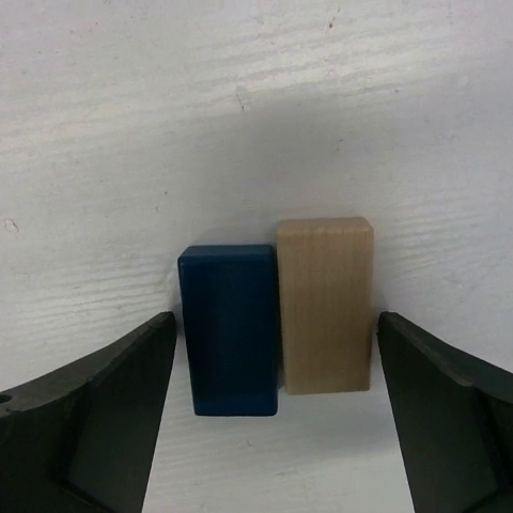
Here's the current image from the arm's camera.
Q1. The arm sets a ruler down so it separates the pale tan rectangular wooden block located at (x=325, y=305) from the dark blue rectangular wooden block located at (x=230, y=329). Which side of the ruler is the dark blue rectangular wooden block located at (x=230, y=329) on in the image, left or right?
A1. Left

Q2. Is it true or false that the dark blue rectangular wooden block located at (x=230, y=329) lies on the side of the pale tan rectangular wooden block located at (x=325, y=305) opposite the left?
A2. False

